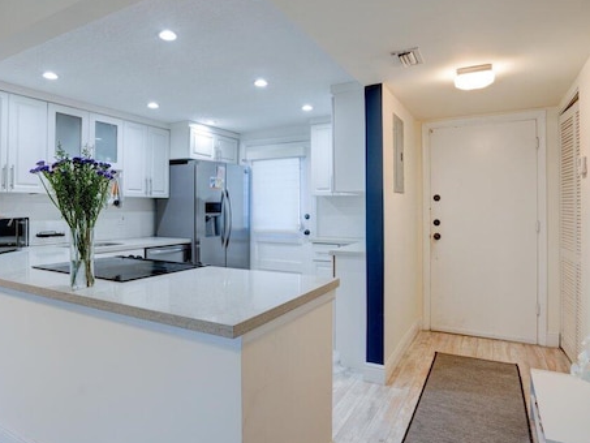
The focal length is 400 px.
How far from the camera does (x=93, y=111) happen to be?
3.92 metres

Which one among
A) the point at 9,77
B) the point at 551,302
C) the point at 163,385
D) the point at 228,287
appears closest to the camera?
the point at 163,385

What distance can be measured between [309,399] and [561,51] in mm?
2311

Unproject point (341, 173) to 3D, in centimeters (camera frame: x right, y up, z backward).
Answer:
(36, 38, -315)

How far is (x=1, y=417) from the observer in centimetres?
202

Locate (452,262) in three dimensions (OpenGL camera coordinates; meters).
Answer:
(1.52, -0.39, -4.00)

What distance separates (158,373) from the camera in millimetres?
1452

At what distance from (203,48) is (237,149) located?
2813mm

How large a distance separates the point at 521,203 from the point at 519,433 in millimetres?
2110

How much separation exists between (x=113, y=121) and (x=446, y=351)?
393 cm

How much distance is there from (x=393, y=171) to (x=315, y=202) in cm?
158

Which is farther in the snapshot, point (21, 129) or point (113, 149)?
point (113, 149)

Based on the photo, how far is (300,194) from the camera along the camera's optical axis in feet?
16.5

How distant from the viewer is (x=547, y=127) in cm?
360

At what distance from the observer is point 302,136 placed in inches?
194

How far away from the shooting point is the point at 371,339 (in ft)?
9.65

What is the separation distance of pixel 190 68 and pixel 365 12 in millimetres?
1566

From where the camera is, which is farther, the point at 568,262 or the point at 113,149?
the point at 113,149

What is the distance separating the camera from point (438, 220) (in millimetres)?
4029

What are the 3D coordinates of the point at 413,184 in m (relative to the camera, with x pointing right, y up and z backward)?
(1.11, 0.36, -3.84)

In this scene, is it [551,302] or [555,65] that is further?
[551,302]

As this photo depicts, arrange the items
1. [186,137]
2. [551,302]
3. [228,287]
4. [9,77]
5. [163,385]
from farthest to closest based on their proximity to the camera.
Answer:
[186,137] → [551,302] → [9,77] → [228,287] → [163,385]

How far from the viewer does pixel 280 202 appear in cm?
517
